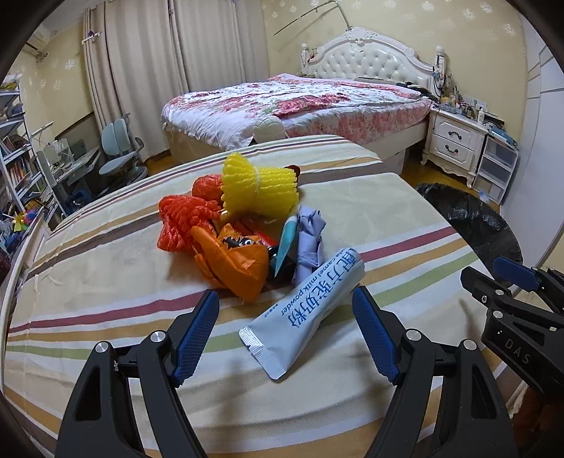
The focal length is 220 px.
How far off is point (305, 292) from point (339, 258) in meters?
0.030

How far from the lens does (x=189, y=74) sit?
1929 millimetres

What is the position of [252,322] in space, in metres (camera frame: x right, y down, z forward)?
(-0.022, 0.058, 0.139)

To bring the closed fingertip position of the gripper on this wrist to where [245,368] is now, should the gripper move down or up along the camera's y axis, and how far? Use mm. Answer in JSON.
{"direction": "down", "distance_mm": 49}

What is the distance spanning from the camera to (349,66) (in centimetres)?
181.6

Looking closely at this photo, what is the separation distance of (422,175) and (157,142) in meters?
2.921

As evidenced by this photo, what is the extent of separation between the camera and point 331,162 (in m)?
0.311

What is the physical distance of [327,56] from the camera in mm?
1939

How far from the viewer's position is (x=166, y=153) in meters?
2.328

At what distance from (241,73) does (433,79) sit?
241.1 cm

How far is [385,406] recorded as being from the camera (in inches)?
3.52

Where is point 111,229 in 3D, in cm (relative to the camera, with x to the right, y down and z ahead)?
(-26.6, -1.2, 25.4)

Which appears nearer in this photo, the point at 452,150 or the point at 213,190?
the point at 213,190

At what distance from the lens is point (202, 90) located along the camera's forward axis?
217.1 centimetres

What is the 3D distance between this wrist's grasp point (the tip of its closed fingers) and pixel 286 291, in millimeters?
30

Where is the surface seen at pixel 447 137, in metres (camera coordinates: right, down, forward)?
(1.324, -0.814, 1.249)

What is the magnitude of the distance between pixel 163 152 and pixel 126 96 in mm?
946

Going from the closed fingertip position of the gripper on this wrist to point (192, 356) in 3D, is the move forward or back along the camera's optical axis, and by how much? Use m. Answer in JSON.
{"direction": "back", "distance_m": 0.057}

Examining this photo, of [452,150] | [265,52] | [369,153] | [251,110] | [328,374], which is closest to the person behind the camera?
[328,374]

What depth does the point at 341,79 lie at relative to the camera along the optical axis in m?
1.755

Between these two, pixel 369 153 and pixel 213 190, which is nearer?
pixel 213 190

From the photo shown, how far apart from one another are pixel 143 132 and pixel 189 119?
1.758m

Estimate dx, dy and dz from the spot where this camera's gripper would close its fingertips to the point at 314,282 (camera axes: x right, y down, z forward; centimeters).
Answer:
(1.8, -0.6, 0.2)

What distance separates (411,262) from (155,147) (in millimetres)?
2946

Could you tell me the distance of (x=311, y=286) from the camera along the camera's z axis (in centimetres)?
13.2

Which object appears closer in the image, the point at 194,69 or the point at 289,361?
the point at 289,361

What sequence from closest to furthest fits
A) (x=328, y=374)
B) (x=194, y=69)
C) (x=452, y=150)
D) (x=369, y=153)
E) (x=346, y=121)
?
(x=328, y=374) < (x=369, y=153) < (x=346, y=121) < (x=452, y=150) < (x=194, y=69)
